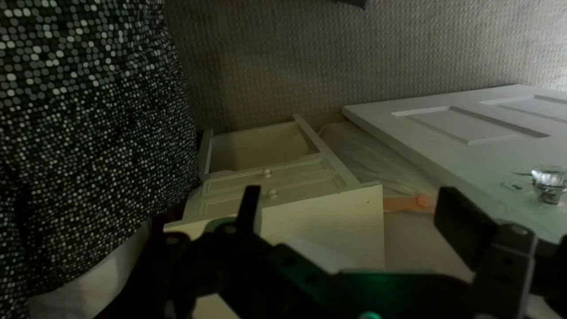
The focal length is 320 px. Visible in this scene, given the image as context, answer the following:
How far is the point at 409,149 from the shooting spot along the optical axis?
2.552 feet

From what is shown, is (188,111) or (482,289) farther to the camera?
(188,111)

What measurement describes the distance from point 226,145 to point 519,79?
1188 millimetres

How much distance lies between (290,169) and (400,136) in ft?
1.000

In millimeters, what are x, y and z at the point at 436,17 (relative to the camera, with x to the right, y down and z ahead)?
(541, -515, 1161)

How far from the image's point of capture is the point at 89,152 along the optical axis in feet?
1.581

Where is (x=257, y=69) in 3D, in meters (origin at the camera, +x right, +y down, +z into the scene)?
(-0.098, -0.318, 1.129)

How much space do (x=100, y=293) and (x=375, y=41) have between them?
3.584 ft

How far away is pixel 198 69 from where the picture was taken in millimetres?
1102

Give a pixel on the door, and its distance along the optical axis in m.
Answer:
(443, 133), 0.853 m

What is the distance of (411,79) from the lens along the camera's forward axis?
1231mm

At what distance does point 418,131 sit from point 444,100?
0.392m

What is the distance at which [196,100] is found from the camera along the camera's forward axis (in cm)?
113.9

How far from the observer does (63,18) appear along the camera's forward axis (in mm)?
425

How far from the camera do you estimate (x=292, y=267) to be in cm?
8.9

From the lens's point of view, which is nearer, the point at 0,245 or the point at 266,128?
the point at 0,245

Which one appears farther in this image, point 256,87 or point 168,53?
point 256,87

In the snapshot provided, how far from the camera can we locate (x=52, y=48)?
0.422 metres
